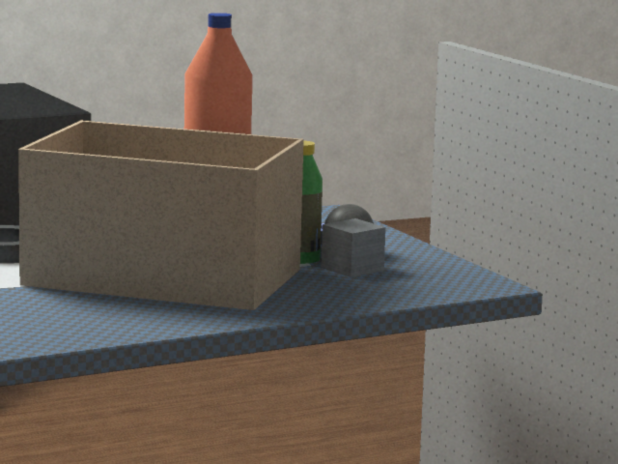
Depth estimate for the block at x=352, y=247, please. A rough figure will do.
8 feet
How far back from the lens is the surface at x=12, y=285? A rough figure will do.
8 feet
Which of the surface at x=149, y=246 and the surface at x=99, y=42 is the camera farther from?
The surface at x=99, y=42
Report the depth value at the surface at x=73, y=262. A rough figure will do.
8 feet
